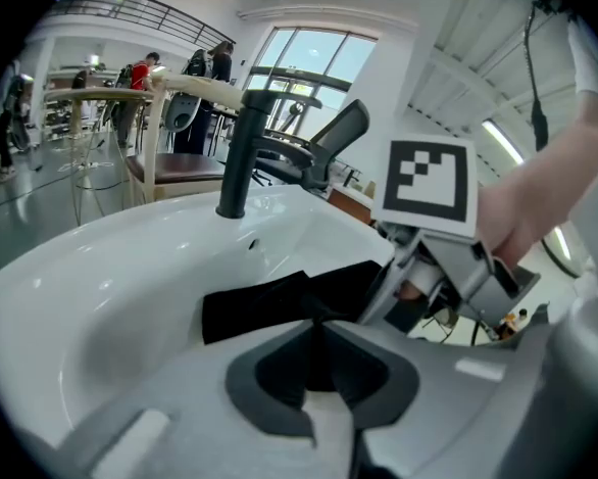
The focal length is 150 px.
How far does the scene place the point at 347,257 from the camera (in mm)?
433

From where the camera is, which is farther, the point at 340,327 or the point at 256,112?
the point at 256,112

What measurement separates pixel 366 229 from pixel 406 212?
0.42 meters

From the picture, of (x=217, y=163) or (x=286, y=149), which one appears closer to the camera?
(x=286, y=149)

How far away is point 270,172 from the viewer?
95.4cm

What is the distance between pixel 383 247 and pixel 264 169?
87.3 centimetres

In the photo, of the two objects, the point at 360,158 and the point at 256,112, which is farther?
the point at 360,158

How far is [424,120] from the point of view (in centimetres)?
232.6

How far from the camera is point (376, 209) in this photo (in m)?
0.10

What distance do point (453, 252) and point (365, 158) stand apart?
12.580ft

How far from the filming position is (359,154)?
3123mm

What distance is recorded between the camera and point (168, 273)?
124 mm

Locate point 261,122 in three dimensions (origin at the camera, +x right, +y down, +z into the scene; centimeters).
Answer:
(-4.9, -14.9, 17.0)

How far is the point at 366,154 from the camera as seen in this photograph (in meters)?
3.07

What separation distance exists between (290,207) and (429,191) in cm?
30.7

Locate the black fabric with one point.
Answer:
(275,301)

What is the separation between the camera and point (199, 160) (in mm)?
573

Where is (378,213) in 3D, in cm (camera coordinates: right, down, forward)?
(5.2, -1.8, 9.5)
